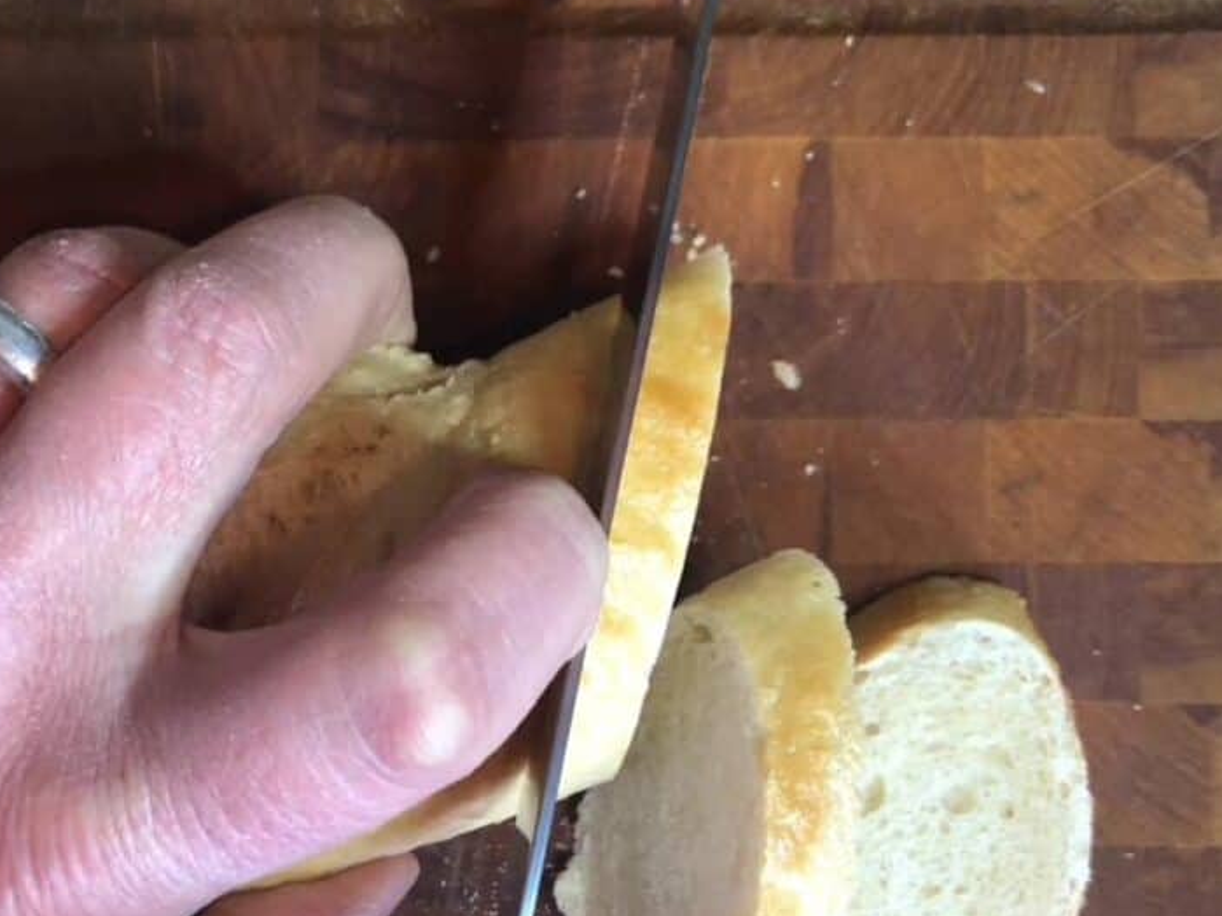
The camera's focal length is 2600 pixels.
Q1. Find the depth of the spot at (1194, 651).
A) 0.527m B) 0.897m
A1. A

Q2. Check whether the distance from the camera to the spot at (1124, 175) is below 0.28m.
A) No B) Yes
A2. A

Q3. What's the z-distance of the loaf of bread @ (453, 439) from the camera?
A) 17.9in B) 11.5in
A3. A

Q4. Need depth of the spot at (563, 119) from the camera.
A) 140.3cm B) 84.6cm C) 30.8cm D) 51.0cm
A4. D

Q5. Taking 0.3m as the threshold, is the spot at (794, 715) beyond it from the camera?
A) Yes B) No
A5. A

